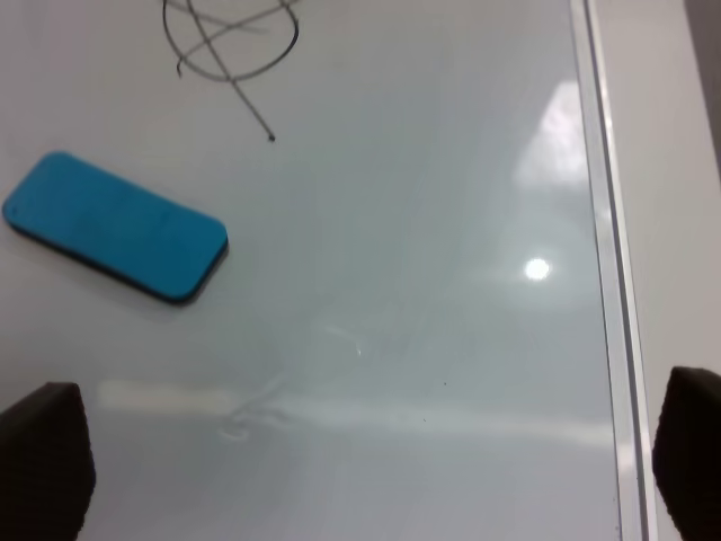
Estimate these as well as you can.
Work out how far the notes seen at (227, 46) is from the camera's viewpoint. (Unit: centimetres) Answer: 43.3 centimetres.
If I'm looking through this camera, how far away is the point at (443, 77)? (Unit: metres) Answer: 0.444 metres.
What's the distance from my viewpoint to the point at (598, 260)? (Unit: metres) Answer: 0.405 metres.
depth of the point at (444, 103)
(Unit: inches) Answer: 17.1 inches.
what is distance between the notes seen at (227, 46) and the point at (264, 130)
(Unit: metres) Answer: 0.066 metres.
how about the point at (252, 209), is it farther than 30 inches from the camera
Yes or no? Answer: No.
